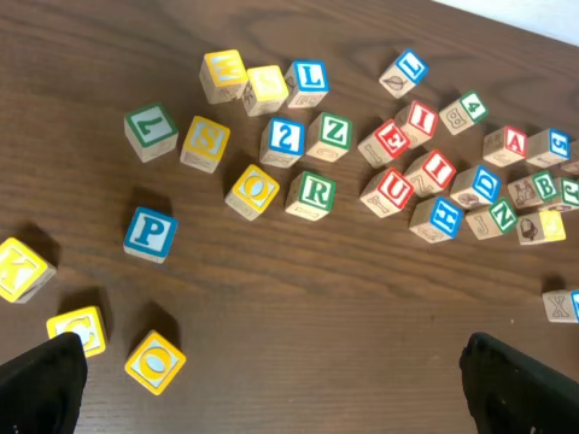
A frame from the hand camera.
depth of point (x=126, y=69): 32.0 cm.
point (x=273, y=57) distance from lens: 37.5 cm.
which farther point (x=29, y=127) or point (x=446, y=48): Point (x=446, y=48).
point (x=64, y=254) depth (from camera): 27.3 cm.
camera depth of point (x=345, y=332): 33.8 cm.
